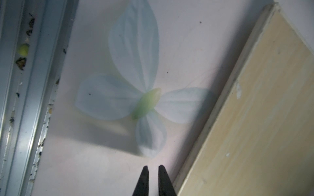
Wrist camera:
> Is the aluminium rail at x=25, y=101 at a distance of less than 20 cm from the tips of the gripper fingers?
Yep.
